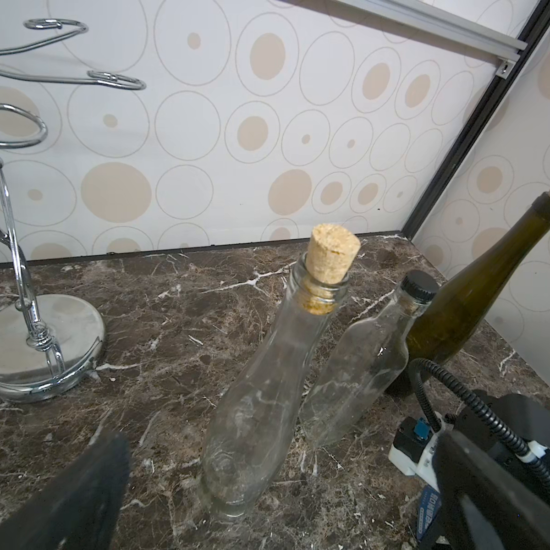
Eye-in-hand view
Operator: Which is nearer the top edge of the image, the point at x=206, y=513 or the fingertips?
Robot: The fingertips.
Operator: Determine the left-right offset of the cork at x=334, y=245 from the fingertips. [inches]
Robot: Right: 1in.
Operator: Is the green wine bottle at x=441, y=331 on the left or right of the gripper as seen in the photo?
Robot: Right.
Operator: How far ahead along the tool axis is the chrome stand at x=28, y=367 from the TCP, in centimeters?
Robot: 22cm.
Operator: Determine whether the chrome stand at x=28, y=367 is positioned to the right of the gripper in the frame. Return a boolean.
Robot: False
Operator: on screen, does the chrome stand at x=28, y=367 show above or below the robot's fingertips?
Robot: Above.
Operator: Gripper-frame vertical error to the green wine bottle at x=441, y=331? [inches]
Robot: Down: 6in.
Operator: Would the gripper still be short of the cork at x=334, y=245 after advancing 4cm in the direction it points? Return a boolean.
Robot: True
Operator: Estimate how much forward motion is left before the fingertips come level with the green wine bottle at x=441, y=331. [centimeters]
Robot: 27cm.
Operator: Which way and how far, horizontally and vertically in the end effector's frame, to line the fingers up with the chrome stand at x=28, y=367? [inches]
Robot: Left: 12in, down: 7in.
